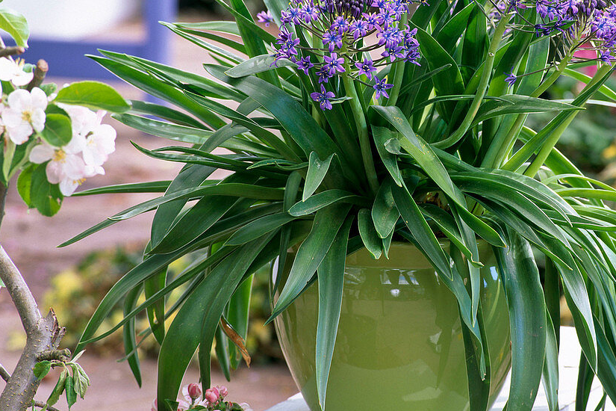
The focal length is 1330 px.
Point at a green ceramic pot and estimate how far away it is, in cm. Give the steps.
Location: (396, 346)
Endpoints: (287, 364), (509, 328)
Size in pixels = sqrt((509 - 287)^2 + (364 - 328)^2) = 225 px
True size: about 21.0 cm
Distance from the camera = focal length * true size / size in pixels = 1330 * 21.0 / 225 = 124.1 cm
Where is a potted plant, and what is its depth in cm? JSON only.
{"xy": [404, 161], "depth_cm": 124.6}
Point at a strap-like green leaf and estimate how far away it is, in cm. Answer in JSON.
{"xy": [522, 335], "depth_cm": 118.7}
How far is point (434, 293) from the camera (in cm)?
123.4
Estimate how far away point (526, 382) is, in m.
1.169
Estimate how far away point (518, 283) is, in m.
1.211
